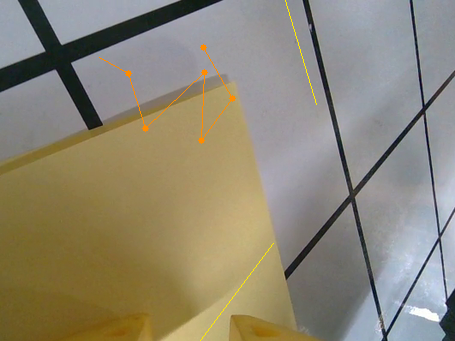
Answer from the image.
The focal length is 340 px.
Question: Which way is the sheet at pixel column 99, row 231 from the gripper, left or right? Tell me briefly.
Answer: Left, judging by the image.

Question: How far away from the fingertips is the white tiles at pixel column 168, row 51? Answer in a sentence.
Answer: That's about 7.7cm.

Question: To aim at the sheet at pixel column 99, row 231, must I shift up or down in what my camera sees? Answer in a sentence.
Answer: Camera frame says up.

